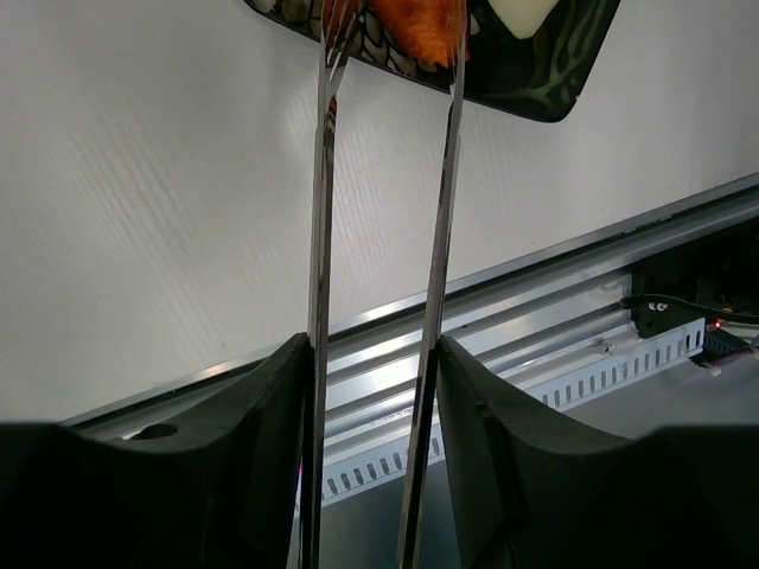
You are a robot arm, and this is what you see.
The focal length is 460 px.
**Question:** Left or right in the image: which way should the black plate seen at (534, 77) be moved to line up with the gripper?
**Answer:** left

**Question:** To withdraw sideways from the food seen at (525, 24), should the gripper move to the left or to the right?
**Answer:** left

